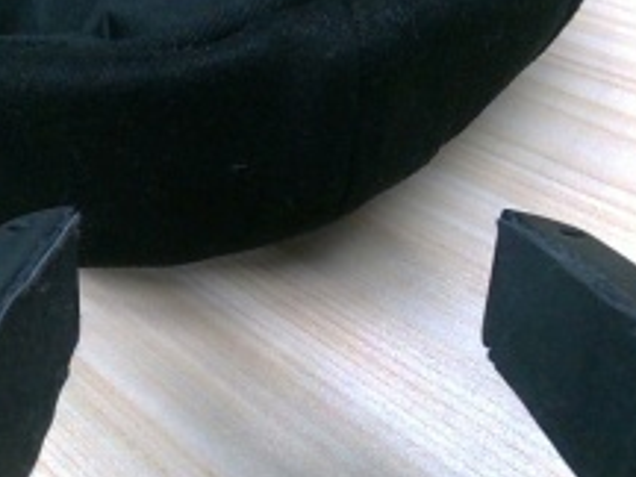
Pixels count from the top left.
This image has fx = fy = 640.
Which is further into the scene, pixel (10, 139) or pixel (313, 451)? pixel (313, 451)
Looking at this photo, what's the depth of pixel (449, 266)? approx. 170 mm
How far is pixel (460, 66) from where the picture was taken? approx. 136 mm
